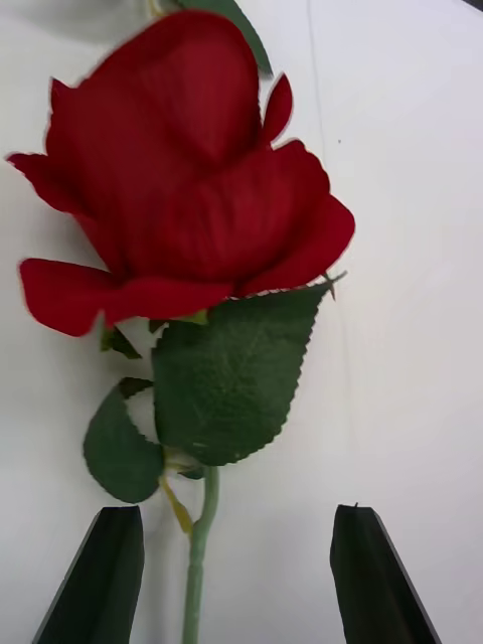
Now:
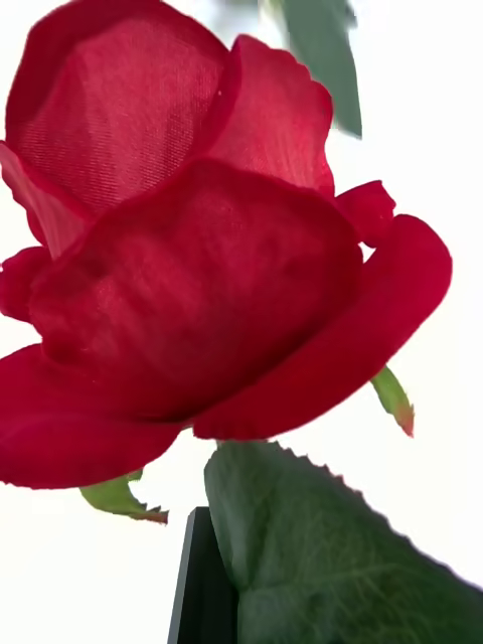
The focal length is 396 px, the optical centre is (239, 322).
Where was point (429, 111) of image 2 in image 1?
[345, 189]
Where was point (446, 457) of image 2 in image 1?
out of view
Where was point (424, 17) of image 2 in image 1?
[347, 92]
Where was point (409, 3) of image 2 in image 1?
[331, 72]
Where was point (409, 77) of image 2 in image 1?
[325, 146]
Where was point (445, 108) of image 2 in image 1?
[364, 191]
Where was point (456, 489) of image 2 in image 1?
out of view
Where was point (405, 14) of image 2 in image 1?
[326, 81]
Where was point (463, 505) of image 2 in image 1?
out of view
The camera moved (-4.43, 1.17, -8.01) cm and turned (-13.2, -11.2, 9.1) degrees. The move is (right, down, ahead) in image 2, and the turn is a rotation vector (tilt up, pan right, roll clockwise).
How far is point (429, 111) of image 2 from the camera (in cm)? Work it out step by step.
In image 1: (345, 189)
Lens distortion: small
Without the rotation = (345, 189) rotated by (13.2, 11.2, -9.1) degrees = (417, 35)
Parallax in y = 35 − 111 = -76 px
Pixels from centre = 35 − 322 = -287 px
Depth = (focal length × move down − pixels from centre × move ahead) / parallax = (396 × 1.17 − (-287) × (-8.01)) / (-76) = (463.32 − 2298.87) / (-76) = -1835.55 / (-76) = 24.2 cm
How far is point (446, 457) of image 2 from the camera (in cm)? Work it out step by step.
In image 1: out of view, so can't triangulate
Depth by eye ≈ 26.7 cm
